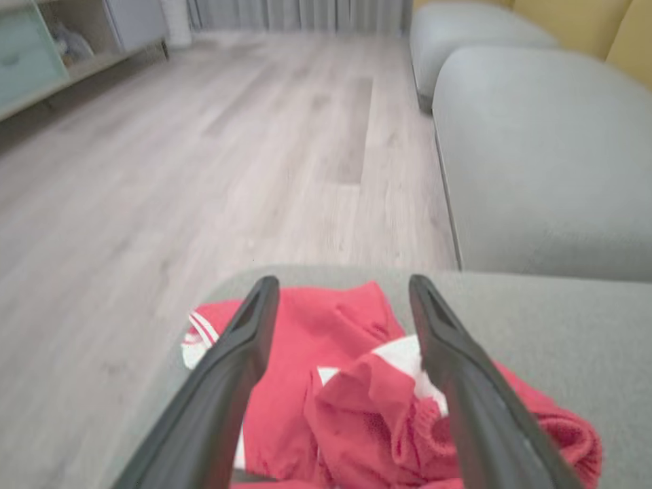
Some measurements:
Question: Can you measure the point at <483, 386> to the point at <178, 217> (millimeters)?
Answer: 1119 millimeters

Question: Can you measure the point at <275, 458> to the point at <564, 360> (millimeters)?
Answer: 249 millimeters

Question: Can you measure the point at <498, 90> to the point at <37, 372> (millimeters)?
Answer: 1244 millimeters

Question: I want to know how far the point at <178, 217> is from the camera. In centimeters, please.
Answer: 106 centimeters

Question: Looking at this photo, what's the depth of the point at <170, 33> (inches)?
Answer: 100 inches

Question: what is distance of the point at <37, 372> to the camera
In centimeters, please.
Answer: 68 centimeters

